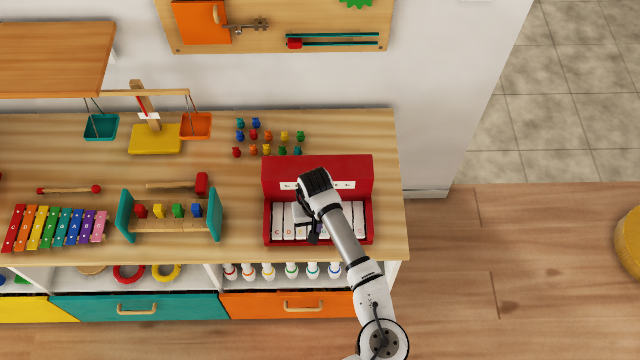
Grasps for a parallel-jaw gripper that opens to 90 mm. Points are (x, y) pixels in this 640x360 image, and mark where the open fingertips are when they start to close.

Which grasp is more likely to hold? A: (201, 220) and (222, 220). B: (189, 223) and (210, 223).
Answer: A

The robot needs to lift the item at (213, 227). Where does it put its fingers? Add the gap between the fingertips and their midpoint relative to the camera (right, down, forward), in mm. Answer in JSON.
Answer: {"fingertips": [[202, 208], [225, 211]], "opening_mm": 62, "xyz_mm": [-284, 81, 1339]}

